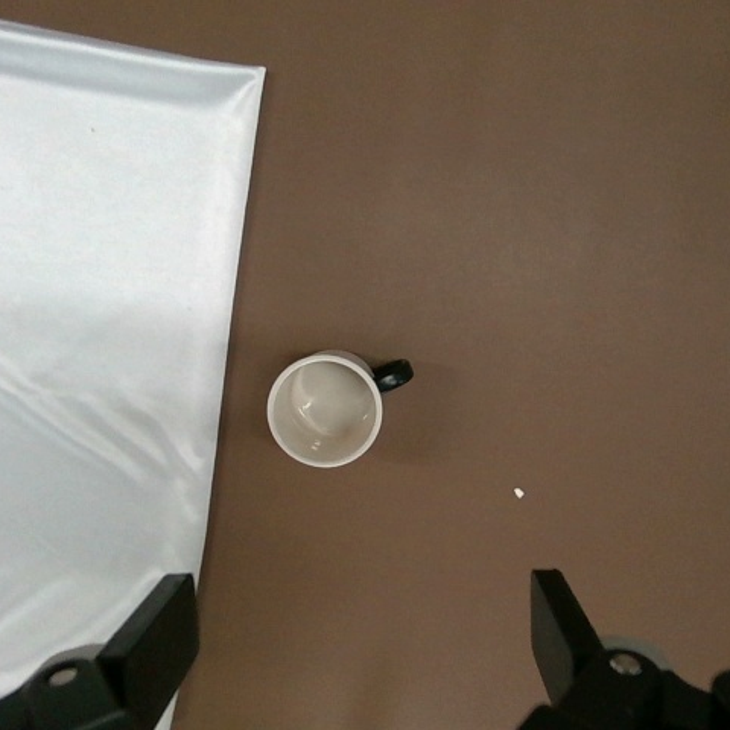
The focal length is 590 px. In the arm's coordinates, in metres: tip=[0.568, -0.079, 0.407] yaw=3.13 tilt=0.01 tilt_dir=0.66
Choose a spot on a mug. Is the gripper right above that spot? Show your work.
Mug: at (324, 399)
Where the gripper would land: (389, 386)
Offset right in the picture ≈ -0.064 m
Offset up in the picture ≈ -0.019 m
Picture right, in the arm's axes = (cos(yaw), sin(yaw)) = (cos(3.13), sin(3.13)) = (-1.000, 0.012)
Picture up, in the arm's axes = (-sin(yaw), cos(yaw)) = (-0.012, -1.000)
Move = offset right × picture right + offset up × picture up = -0.064 × (-1.000, 0.012) + (-0.019) × (-0.012, -1.000) = (0.064, 0.018) m
Goal = tip + move = (0.568, -0.079) + (0.064, 0.018) = (0.632, -0.061) m
Length of the move = √(0.064² + 0.018²) = 0.066 m
Lined up (within 0.02 m)? 0.066 ≥ 0.02, so no
